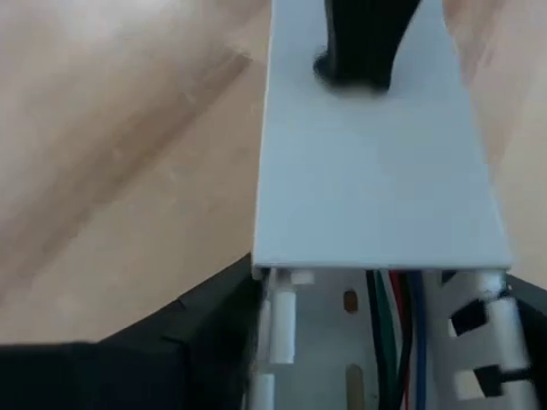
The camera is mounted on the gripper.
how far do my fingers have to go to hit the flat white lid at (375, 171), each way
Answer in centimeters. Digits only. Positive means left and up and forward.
(+0.0, +3.5, -1.9)
